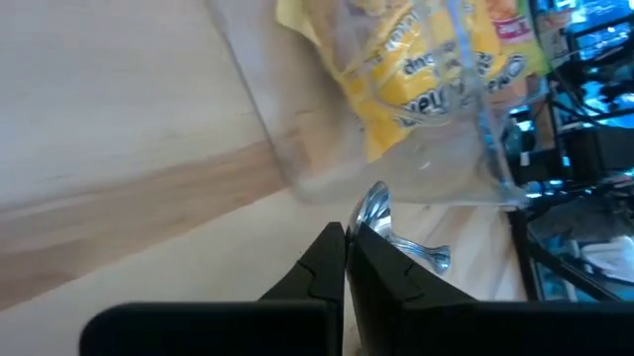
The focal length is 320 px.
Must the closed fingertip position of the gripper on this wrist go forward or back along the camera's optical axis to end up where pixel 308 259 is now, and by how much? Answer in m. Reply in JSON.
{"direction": "back", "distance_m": 0.034}

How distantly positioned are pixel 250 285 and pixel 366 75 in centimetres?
13.0

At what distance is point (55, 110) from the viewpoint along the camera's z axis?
104 millimetres

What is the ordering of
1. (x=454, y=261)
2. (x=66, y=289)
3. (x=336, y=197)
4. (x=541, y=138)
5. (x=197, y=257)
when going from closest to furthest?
(x=66, y=289) < (x=197, y=257) < (x=336, y=197) < (x=454, y=261) < (x=541, y=138)

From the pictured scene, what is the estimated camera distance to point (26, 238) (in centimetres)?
9.4

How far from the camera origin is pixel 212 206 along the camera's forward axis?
14.1 cm

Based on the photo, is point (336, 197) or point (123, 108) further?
point (336, 197)

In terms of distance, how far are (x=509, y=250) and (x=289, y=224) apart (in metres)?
0.512

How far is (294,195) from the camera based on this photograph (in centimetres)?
17.9

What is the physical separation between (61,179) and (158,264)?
0.043m

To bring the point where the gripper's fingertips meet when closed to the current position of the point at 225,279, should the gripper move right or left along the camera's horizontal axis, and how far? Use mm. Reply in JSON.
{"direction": "left", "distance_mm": 51}

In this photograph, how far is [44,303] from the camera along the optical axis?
3.73 inches

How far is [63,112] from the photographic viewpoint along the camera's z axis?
0.345 feet

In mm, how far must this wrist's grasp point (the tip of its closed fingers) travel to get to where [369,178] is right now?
136

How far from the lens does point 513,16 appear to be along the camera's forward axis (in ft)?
0.860

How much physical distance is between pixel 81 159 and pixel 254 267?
8.3 cm

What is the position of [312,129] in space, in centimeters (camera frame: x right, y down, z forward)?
(-0.4, -3.2, 20.0)

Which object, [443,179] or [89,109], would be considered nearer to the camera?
[89,109]

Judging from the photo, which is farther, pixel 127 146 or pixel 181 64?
pixel 181 64

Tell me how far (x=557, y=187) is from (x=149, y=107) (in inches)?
24.30

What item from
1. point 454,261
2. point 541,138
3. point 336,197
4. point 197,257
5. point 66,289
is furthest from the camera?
point 541,138

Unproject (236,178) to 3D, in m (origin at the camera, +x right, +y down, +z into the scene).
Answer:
(-0.039, -0.001, 0.153)

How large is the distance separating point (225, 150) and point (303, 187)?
5.3 cm

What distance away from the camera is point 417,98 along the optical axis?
18.5cm

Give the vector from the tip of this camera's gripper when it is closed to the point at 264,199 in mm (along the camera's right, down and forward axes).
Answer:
(-38, -10, 54)

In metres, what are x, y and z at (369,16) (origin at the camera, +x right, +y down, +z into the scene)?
(0.028, -0.092, 0.178)

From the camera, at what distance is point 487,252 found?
446mm
